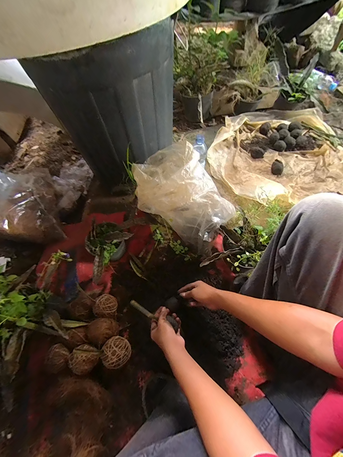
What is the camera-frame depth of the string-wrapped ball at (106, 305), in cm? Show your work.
Edges: (92, 305), (118, 305)
Actual size across the view ≈ 8.1 cm
Size in pixels = 118 - 92 = 26 px
Focal length ≈ 200 px
Depth = focal length × actual size / size in pixels = 200 × 8.1 / 26 = 62.3 cm
